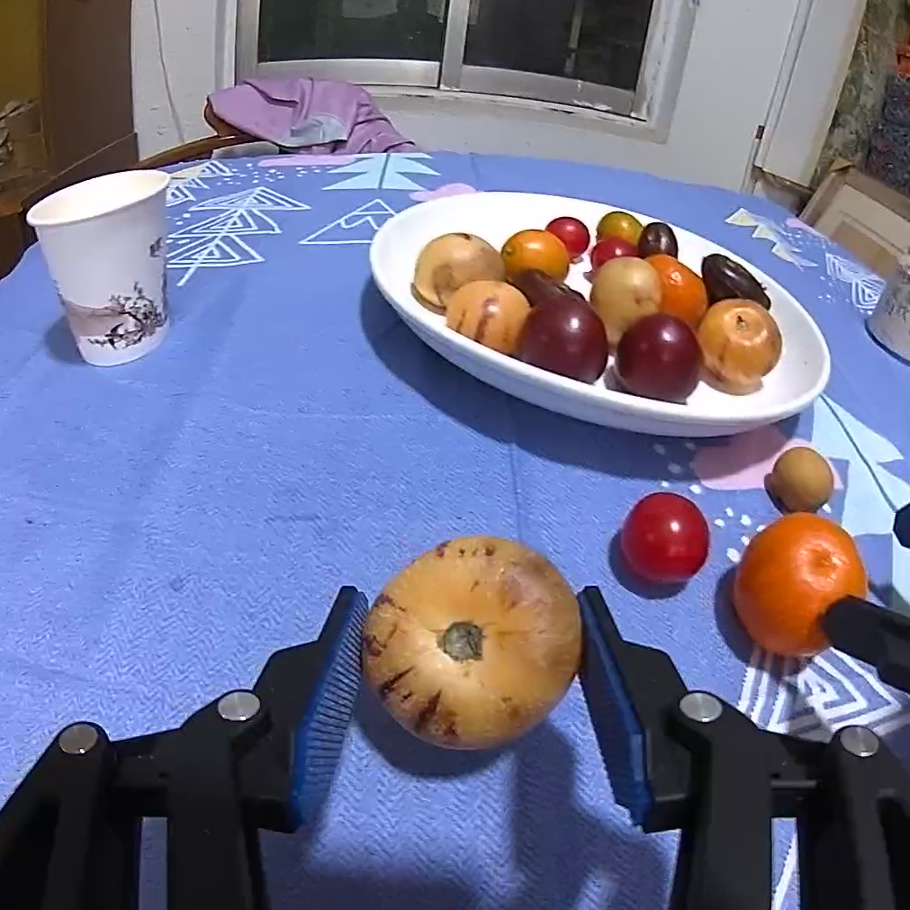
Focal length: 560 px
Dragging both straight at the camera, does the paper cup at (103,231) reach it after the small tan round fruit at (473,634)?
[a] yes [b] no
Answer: a
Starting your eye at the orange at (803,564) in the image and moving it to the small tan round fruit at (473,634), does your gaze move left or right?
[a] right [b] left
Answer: b
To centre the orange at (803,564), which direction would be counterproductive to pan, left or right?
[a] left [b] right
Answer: a
